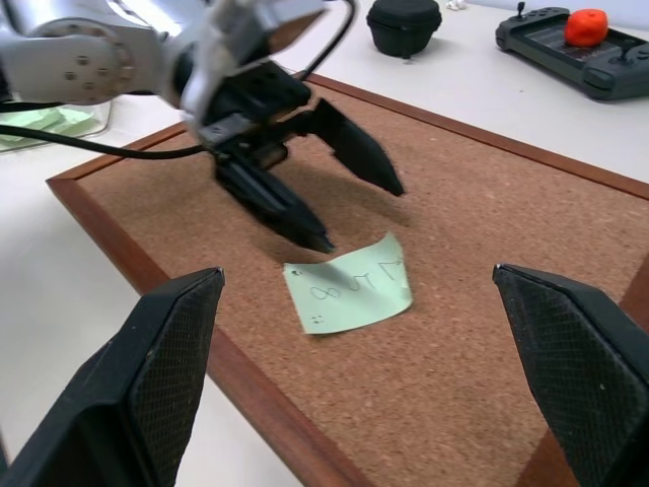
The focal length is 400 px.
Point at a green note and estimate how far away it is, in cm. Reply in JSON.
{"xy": [352, 291], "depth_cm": 22.4}
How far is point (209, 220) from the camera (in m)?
0.28
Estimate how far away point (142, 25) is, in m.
0.22
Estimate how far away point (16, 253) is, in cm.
27.4
